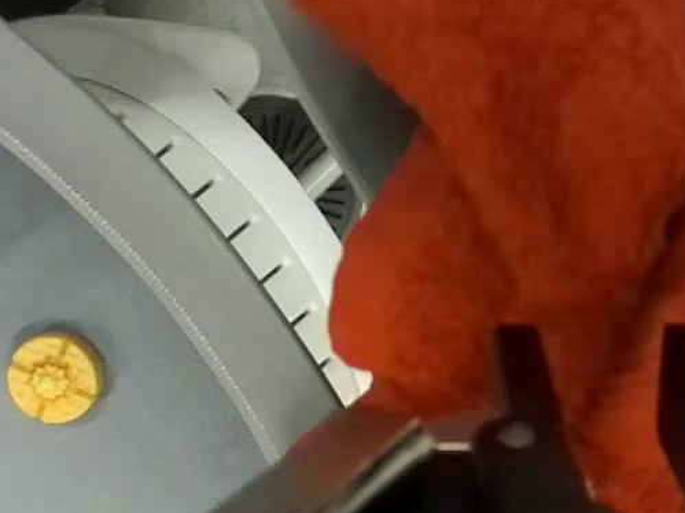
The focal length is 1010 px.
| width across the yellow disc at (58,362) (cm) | 7.4 |
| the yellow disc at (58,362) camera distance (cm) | 77.9 |
